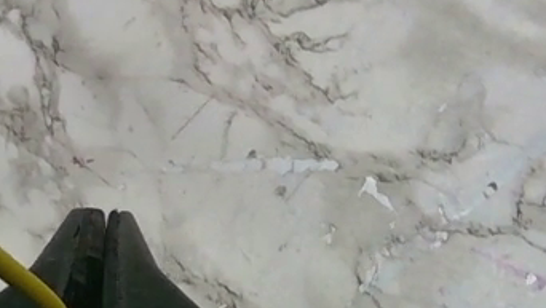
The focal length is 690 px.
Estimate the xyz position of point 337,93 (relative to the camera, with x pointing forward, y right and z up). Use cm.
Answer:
(32.4, 2.7, 2.7)

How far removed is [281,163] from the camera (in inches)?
12.58

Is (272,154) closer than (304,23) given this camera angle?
Yes

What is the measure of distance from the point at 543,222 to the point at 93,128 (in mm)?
218

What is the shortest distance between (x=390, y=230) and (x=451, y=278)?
29 millimetres

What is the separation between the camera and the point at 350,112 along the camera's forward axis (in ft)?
1.043

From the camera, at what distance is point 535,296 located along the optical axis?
0.864 ft

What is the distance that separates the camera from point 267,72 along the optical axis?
34.2 cm

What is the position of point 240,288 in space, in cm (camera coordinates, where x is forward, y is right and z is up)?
(30.1, -1.5, -5.7)

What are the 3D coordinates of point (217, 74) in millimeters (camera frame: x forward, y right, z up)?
(352, -29, 40)

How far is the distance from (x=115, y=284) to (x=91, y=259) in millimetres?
14

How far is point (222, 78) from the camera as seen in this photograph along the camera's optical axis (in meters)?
0.351

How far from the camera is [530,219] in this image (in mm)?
274

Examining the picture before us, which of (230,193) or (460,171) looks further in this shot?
(230,193)

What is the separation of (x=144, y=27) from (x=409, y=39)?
146mm

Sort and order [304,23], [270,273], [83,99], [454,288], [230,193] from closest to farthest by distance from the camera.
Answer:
[454,288]
[270,273]
[230,193]
[304,23]
[83,99]

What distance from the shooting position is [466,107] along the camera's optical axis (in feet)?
0.986

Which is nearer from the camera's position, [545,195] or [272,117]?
[545,195]

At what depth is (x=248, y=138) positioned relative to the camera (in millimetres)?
331

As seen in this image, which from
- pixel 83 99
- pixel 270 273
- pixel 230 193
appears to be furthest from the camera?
pixel 83 99

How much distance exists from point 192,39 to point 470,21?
5.35 inches

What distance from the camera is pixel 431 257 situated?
0.919 ft

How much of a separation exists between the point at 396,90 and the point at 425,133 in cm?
2.4
